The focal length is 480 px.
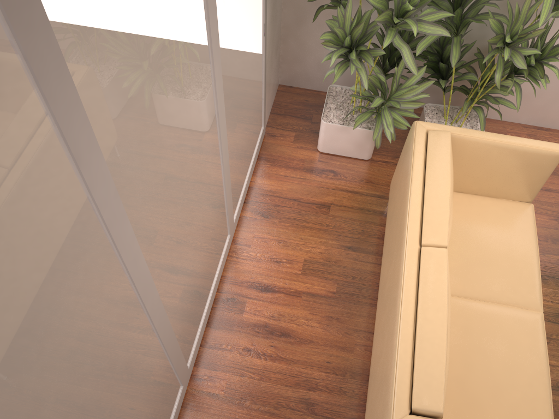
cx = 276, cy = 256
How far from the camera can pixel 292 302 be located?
3056 millimetres

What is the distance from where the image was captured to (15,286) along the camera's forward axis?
98 centimetres

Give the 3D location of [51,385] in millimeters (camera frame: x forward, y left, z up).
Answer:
(1201, 561, -323)

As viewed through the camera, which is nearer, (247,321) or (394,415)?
(394,415)

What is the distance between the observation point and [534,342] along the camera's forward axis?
2507mm

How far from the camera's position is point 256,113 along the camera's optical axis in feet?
10.8

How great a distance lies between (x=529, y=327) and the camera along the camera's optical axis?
2555 mm

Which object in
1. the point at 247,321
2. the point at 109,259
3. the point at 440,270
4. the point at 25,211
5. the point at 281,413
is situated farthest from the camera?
the point at 247,321

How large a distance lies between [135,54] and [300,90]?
2.97 meters

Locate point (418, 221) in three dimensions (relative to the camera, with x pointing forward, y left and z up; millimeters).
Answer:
(2425, -717, 174)

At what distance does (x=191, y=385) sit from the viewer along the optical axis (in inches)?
109

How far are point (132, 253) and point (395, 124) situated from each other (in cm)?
247

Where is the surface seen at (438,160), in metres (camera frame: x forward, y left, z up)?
(2.60, -0.88, 0.52)

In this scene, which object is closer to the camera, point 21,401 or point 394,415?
point 21,401

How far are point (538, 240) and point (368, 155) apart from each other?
1335 mm

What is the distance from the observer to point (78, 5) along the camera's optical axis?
101 centimetres

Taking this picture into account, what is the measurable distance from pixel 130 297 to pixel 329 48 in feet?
7.20

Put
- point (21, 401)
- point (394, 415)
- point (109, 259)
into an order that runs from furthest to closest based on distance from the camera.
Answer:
point (394, 415) → point (109, 259) → point (21, 401)

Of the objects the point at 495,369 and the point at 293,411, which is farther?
the point at 293,411

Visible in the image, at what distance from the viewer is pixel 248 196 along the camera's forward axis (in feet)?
11.4

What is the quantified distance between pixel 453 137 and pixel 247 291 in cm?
154

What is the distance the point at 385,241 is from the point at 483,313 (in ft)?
2.40

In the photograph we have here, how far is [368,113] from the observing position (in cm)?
334
